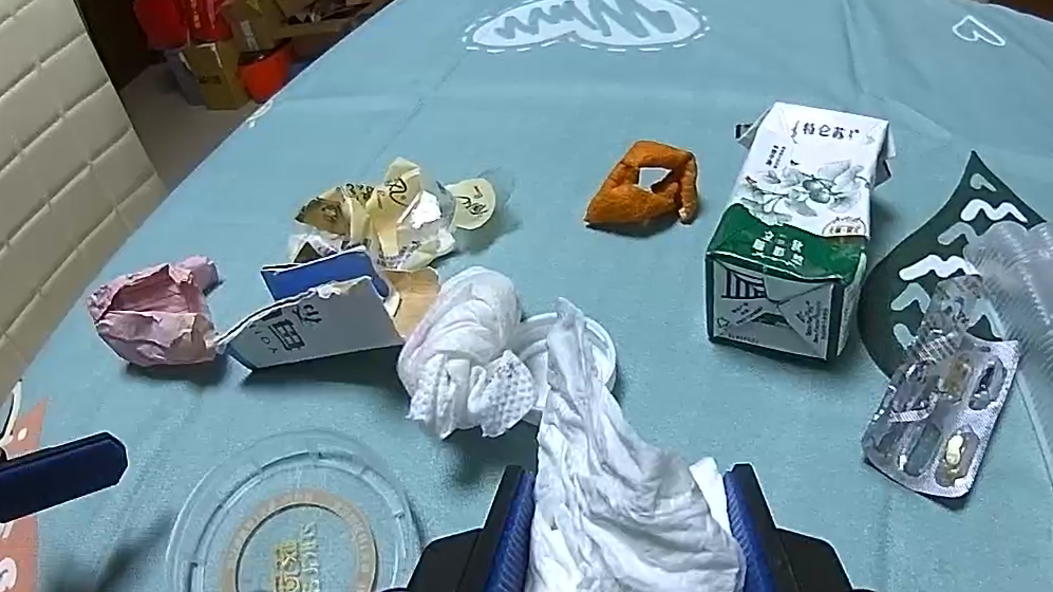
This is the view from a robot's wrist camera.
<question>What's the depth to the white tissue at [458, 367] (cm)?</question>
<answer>The camera is 18.0 cm from the white tissue at [458, 367].</answer>
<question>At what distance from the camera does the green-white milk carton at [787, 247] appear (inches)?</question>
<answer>Its depth is about 7.8 in.</answer>
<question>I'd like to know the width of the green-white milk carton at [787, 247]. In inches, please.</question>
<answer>Looks like 1.9 in.</answer>
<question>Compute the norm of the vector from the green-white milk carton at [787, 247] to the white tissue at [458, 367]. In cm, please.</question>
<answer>About 10.6 cm, straight-line.</answer>
